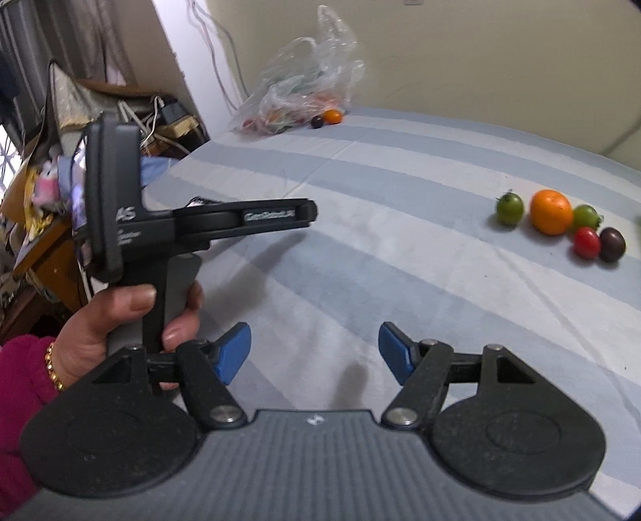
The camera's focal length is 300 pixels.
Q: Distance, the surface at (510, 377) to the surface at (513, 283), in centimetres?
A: 14.0 cm
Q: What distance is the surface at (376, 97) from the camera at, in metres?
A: 0.516 m
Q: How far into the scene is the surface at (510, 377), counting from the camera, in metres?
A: 0.067 m
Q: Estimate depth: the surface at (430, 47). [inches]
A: 14.7 in
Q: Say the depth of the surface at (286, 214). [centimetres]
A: 19.0 cm
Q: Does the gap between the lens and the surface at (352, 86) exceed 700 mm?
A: no
